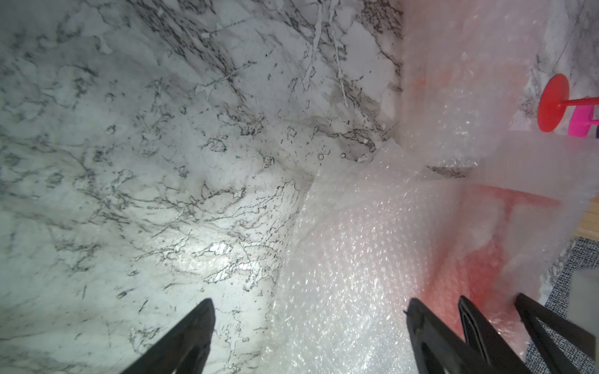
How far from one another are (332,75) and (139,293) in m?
0.214

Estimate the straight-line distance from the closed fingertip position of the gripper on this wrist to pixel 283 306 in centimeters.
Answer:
11.9

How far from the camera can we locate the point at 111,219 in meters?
0.136

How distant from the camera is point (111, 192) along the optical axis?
0.132 meters

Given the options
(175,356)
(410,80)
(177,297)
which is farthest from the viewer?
(410,80)

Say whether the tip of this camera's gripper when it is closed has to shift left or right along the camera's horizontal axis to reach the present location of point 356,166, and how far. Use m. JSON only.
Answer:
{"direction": "right", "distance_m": 0.048}

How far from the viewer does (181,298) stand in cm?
16.3

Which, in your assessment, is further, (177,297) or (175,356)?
(177,297)

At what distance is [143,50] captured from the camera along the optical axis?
124 mm

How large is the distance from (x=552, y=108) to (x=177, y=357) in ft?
1.605

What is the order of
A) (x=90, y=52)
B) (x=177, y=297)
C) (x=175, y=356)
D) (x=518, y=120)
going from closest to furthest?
(x=175, y=356) < (x=90, y=52) < (x=177, y=297) < (x=518, y=120)

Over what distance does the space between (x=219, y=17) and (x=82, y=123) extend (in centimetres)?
10.1

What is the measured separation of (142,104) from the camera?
129 mm

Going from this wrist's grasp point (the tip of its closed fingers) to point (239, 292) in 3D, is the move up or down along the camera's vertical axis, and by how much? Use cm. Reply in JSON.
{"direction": "down", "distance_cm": 3.2}

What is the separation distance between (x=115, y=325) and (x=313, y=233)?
16.1cm

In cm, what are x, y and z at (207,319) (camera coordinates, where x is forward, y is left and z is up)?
(9.5, 4.5, -5.5)

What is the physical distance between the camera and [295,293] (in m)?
0.200

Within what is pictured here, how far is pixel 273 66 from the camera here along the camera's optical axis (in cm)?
15.2

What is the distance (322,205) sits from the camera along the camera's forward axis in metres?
0.191

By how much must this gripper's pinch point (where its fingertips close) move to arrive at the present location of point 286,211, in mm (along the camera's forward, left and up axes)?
(85, 17, 34)

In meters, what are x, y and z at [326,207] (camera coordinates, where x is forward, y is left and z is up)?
(0.193, -0.019, -0.015)

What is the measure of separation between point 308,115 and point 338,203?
0.079m

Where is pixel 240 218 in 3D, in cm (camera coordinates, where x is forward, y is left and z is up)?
(16.7, 5.3, -2.1)

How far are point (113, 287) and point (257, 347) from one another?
0.128 m

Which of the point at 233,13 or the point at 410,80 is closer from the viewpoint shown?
the point at 233,13

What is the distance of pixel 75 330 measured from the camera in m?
0.142
